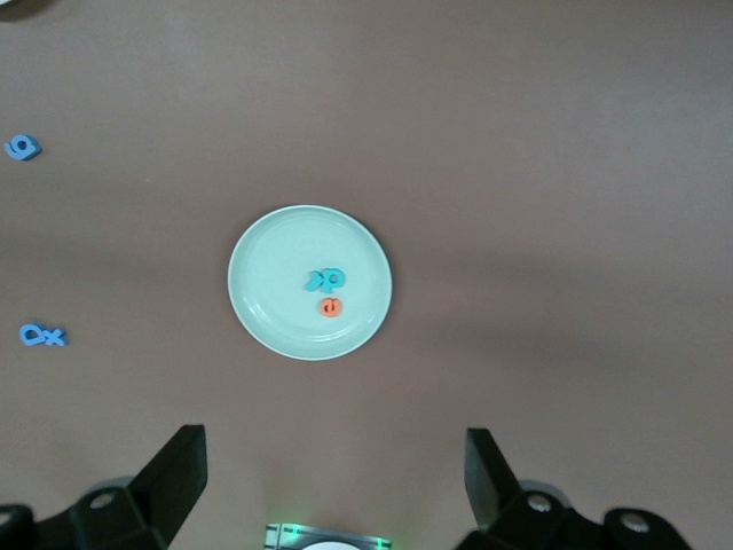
> Measure the width of the green plate from the image. Report lengths in centimeters. No need to be exact.
Around 20 cm
